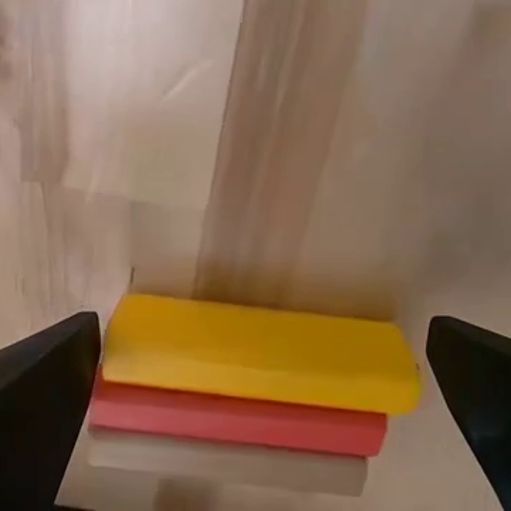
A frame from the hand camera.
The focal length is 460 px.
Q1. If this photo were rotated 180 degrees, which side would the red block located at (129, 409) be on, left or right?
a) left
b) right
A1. b) right

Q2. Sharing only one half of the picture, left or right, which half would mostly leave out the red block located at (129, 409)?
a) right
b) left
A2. a) right

